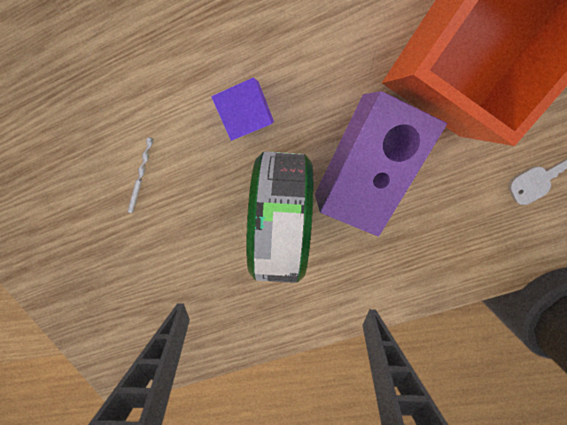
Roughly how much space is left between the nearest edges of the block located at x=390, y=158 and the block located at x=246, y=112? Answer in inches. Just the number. 2.0
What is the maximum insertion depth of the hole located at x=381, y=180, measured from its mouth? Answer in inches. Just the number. 0.7
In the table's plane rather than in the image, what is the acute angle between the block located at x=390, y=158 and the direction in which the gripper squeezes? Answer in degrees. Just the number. 69
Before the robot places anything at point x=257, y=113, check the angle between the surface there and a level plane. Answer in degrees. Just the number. 0
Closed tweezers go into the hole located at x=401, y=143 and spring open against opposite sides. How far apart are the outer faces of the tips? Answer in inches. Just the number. 0.9
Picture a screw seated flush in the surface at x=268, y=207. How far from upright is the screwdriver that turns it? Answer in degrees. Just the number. 27
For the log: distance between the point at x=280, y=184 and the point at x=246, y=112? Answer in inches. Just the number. 2.4
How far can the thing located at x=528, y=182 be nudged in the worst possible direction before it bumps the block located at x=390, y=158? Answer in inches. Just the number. 3.6
